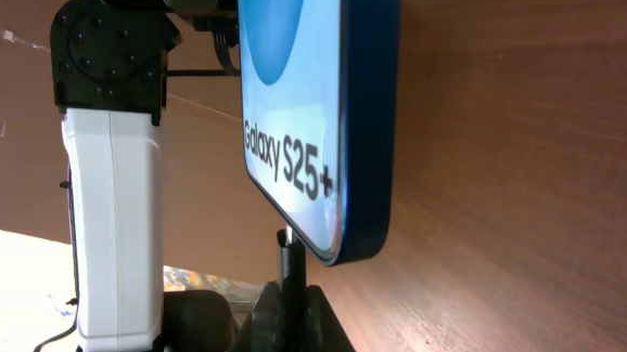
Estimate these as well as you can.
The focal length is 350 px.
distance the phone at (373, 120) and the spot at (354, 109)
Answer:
Roughly 0.003 meters
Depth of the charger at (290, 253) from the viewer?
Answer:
Roughly 0.088 meters
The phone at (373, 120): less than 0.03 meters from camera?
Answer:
Nope
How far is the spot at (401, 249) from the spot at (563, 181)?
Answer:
Roughly 0.265 meters
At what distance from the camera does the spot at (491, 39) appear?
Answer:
Roughly 0.549 meters
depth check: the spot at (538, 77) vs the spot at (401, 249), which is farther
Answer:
The spot at (401, 249)
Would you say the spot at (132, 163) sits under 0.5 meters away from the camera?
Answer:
Yep
